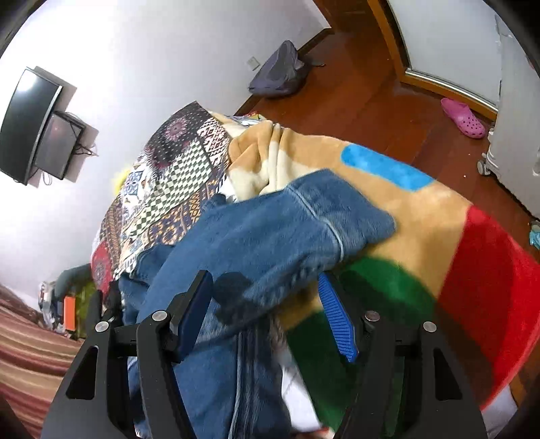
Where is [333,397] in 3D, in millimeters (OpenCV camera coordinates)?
(39, 96, 81)

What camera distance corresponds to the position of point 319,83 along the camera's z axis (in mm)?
1060

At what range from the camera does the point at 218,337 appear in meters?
0.106

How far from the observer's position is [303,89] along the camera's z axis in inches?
44.17

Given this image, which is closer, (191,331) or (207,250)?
(191,331)

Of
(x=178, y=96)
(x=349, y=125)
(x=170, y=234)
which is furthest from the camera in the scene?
(x=178, y=96)

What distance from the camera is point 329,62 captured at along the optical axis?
1.085 m

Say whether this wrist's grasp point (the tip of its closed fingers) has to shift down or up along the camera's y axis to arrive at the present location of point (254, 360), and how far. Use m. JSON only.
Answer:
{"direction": "down", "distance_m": 0.041}

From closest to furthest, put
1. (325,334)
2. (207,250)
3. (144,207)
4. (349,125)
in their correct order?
1. (325,334)
2. (207,250)
3. (144,207)
4. (349,125)

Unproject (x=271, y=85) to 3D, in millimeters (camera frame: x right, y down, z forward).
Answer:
(46, -850, 1070)

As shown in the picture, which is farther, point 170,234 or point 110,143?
point 110,143

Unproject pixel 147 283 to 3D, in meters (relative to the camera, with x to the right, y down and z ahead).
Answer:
(-0.215, 0.110, 0.330)

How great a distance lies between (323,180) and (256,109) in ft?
4.685

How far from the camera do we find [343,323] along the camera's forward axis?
7.3 cm

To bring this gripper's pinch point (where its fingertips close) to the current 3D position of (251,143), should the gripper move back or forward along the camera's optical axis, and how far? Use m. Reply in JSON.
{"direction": "forward", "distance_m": 0.161}

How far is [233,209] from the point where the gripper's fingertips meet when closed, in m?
0.066

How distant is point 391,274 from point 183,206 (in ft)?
1.287

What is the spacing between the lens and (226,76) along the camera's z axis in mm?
1186

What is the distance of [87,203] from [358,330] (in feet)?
5.589

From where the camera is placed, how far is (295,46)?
1.226m

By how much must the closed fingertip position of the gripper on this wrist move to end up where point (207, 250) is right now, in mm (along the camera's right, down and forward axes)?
(-42, -18, 16)

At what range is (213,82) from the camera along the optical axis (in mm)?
1171

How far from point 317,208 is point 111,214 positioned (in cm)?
82.9

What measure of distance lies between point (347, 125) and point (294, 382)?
1.005 m

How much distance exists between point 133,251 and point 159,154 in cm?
32.6

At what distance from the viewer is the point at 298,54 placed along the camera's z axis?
1.136 meters

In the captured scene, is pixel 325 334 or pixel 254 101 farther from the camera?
pixel 254 101
